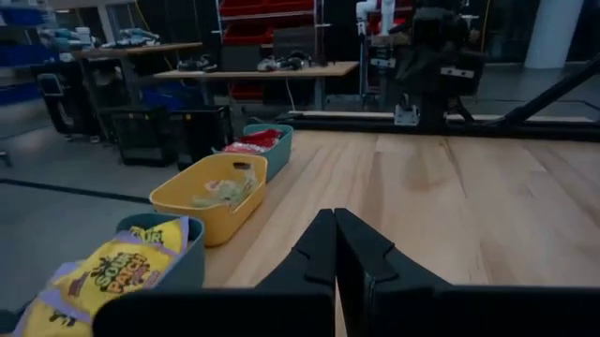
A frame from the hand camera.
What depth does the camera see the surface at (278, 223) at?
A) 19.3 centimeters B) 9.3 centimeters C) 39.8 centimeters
C
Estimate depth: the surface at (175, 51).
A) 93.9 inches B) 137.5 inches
B
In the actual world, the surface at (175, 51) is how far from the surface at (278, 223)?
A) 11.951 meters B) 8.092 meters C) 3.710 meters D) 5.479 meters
C
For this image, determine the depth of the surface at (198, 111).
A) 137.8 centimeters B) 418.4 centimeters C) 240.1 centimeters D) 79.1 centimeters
C
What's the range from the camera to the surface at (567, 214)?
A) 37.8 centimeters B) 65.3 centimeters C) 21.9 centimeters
A
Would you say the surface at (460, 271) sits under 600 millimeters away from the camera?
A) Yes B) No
A
